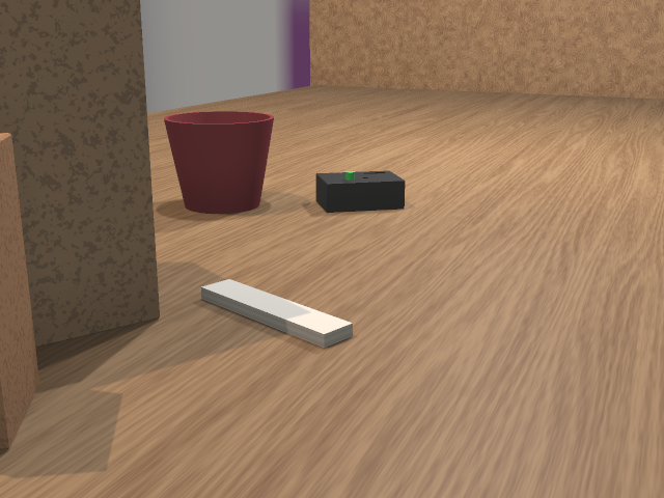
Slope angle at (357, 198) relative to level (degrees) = 90
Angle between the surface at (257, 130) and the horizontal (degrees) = 80
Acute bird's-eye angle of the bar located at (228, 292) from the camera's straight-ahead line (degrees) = 46
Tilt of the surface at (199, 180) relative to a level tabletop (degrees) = 79
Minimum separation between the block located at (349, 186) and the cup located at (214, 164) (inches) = 1.6
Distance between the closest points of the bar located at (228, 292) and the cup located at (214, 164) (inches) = 6.6
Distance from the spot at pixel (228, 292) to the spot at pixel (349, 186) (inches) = 8.3
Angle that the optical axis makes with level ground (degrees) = 16
